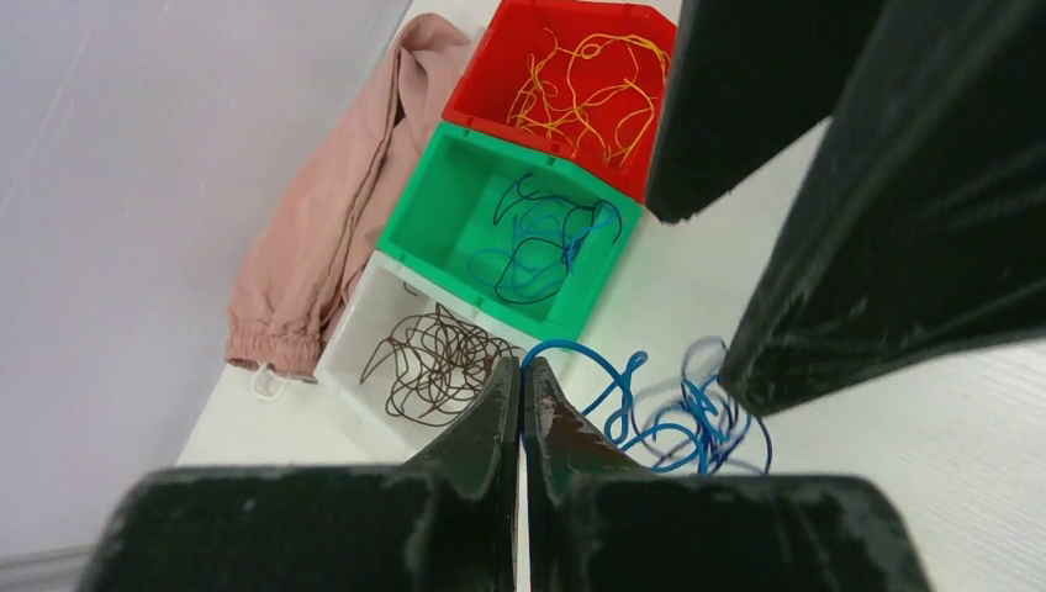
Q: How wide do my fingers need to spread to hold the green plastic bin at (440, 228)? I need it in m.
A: 0.119
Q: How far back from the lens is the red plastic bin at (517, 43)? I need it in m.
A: 0.454
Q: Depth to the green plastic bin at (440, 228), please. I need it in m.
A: 0.480
